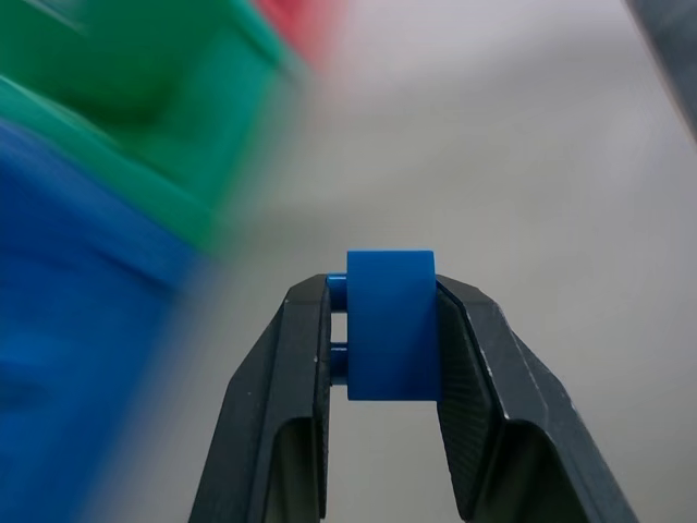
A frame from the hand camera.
So how long's the small blue block located at (x=390, y=283)? Use millimeters. Leave out the unit.
Answer: 30
Grasp planning: width of the small blue block located at (x=390, y=283)? Use millimeters. Leave out the unit.
Answer: 17
